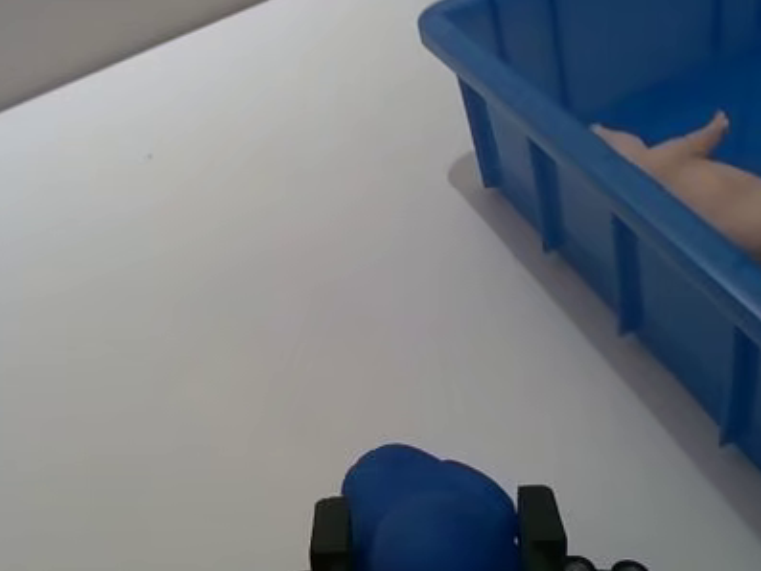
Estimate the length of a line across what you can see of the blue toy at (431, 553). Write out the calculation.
Actual span ~ 3.4 cm
Edge pixels: (355, 560), (518, 546)
Span in pixels = sqrt((518 - 355)**2 + (560 - 546)**2) = 164 px
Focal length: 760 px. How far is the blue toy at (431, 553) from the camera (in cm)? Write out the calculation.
Depth = focal length * actual span / span in pixels = 760 * 3.4 / 164 = 15.8 cm
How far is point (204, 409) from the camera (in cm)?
24.9
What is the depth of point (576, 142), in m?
0.18
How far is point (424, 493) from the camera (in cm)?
16.2
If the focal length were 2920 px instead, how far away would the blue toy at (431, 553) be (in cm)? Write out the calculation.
Depth = focal length * actual span / span in pixels = 2920 * 3.4 / 164 = 60.5 cm
